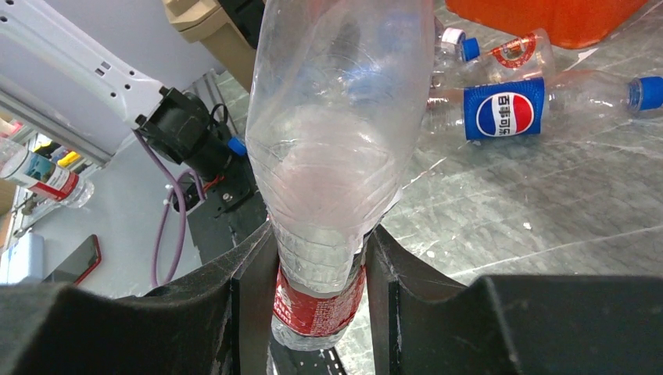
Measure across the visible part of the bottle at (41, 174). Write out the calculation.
Real size ~ 6.4 cm
Edge pixels: (34, 192), (48, 160)
Size in pixels = sqrt((48 - 34)**2 + (192 - 160)**2) = 35 px
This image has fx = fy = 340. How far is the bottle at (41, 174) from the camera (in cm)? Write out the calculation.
Depth = focal length * real size / size in pixels = 340 * 6.4 / 35 = 62.2 cm
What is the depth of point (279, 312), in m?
0.150
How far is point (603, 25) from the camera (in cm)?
37.5
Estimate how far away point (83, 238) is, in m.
0.623
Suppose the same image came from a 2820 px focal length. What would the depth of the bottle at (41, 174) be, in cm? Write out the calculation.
Depth = focal length * real size / size in pixels = 2820 * 6.4 / 35 = 515.7 cm
